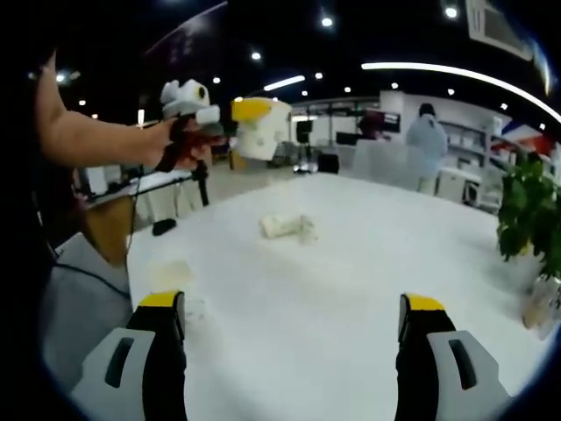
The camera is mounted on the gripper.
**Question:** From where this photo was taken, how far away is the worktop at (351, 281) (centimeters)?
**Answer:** 32.2 cm

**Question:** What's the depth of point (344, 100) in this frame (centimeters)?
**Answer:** 465.9 cm

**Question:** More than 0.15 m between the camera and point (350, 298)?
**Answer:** yes

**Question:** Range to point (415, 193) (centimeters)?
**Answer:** 84.3 cm

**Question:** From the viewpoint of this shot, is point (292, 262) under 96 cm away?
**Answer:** yes

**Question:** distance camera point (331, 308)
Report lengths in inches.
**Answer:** 10.5 in

